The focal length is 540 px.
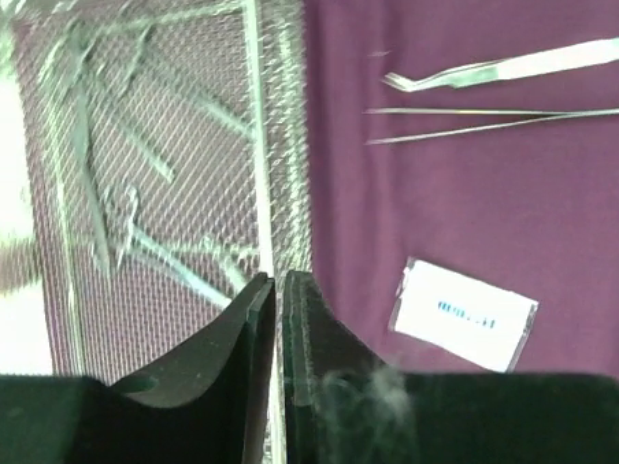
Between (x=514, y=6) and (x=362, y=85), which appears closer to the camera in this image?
(x=514, y=6)

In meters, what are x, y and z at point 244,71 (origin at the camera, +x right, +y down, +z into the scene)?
(-0.040, -0.100, 0.331)

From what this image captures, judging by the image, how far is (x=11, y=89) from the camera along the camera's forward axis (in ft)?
1.398

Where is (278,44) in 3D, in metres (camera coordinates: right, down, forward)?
(-0.017, -0.101, 0.286)

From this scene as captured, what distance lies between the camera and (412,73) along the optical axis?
0.946 ft

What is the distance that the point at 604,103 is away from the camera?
253 millimetres

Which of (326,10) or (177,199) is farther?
(177,199)

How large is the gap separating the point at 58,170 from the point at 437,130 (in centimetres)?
29.8

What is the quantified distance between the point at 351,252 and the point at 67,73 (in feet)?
0.836

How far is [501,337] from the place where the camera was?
0.946 feet

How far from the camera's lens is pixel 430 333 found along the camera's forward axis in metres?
0.307

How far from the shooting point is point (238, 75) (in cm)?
33.4

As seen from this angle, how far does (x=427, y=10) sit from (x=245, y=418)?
251 mm

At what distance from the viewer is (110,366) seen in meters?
0.433

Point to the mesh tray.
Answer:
[254, 89]

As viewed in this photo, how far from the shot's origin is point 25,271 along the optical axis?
0.434m

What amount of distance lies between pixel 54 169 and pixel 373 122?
0.878 feet

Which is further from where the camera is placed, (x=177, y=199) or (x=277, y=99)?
(x=177, y=199)
